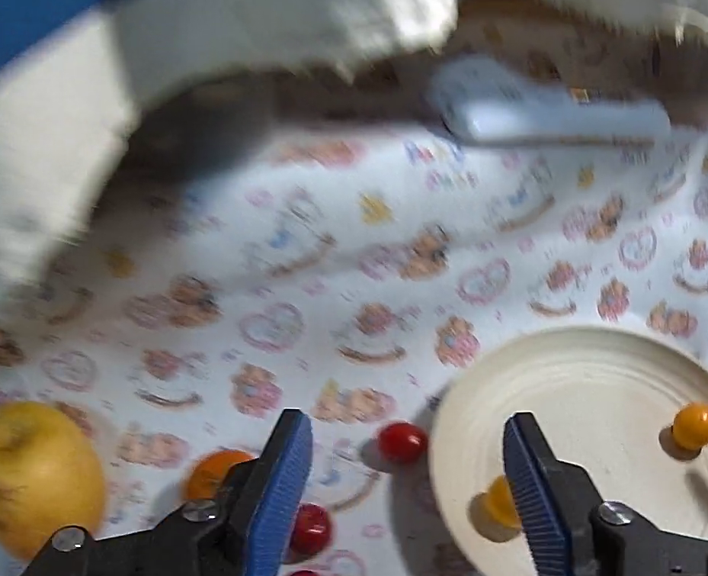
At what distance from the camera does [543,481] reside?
0.081m

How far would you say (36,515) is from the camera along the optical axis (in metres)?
0.172

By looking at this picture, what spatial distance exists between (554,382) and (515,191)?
0.395 feet

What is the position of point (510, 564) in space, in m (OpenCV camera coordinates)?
(0.070, 0.130, 0.183)

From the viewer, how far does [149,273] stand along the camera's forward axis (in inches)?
8.82

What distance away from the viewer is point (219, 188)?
0.715 feet

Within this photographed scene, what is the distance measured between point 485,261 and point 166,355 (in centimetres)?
20.0

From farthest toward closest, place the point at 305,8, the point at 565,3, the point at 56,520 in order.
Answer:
1. the point at 565,3
2. the point at 56,520
3. the point at 305,8

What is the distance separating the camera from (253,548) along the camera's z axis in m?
0.073

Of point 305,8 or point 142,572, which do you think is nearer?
point 142,572

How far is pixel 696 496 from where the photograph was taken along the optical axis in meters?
0.189

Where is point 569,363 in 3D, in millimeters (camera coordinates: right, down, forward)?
(138, 49, 276)

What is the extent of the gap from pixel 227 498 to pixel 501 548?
0.165 m

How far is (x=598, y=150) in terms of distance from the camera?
0.244 m

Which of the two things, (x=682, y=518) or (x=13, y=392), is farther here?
(x=13, y=392)

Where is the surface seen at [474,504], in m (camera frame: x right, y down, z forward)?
(0.059, 0.110, 0.213)

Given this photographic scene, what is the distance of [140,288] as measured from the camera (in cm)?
22.8

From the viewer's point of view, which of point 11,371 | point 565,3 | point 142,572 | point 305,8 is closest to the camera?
point 142,572

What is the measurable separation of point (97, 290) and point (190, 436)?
109 millimetres

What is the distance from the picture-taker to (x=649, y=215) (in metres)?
0.291

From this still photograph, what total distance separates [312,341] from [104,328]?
0.124 metres

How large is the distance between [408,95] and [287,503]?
26.6 centimetres
